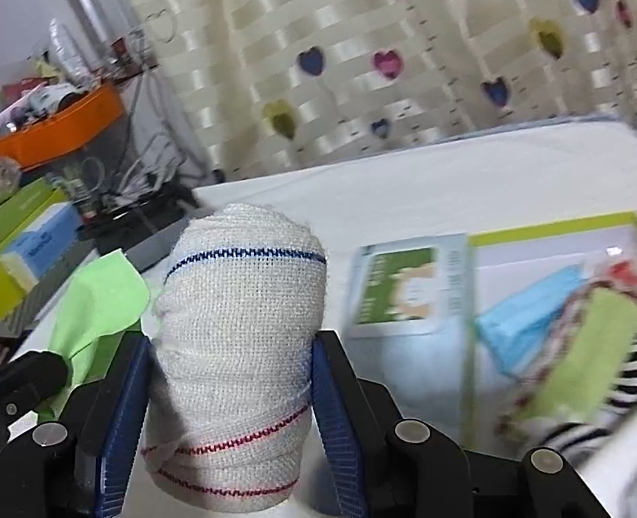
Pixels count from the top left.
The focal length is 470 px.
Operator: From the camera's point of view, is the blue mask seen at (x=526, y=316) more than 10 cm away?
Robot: yes
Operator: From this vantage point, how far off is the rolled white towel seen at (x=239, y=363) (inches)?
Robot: I'd estimate 4.3 in.
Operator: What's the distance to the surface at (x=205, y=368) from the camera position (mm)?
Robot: Around 109 mm.
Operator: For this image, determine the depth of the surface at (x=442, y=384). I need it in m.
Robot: Around 0.251 m.
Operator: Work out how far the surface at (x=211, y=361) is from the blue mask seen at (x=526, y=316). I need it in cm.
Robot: I'd say 23.6 cm.
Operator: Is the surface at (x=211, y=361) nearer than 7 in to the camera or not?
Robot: yes
